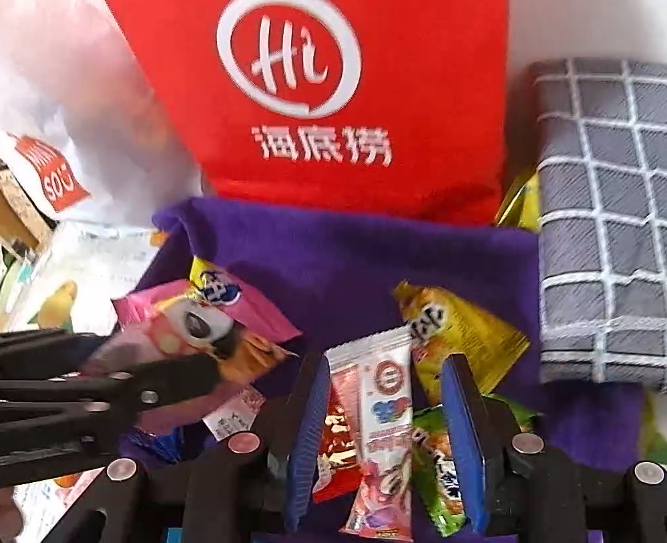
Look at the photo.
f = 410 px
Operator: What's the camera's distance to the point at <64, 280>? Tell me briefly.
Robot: Depth: 37.9 centimetres.
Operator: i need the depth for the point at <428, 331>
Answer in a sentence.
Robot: I'd say 20.5 centimetres.
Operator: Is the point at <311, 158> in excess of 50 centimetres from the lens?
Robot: Nope
